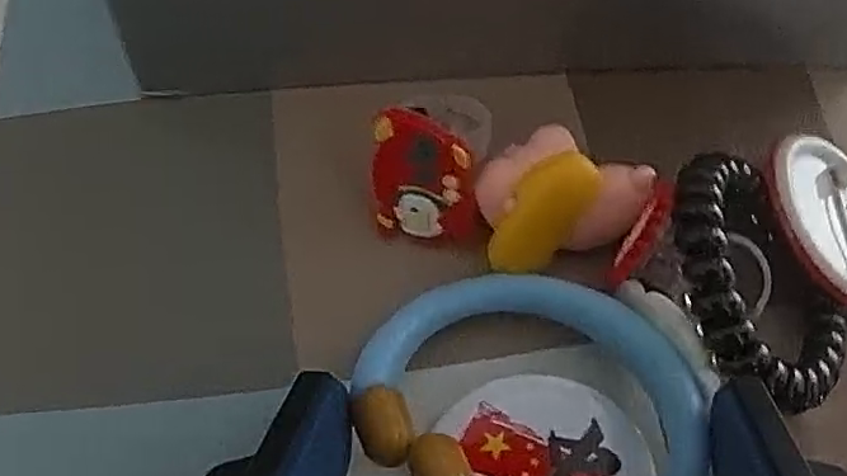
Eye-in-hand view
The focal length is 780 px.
Rotate the picture so its right edge becomes the top. Is the red-rimmed white badge now below or above the red charm?
A: above
B: below
A
If a bug swapped left and right in a detector, which object would it wrongly call the left one, the red-rimmed white badge or the red charm?
A: the red charm
B: the red-rimmed white badge
B
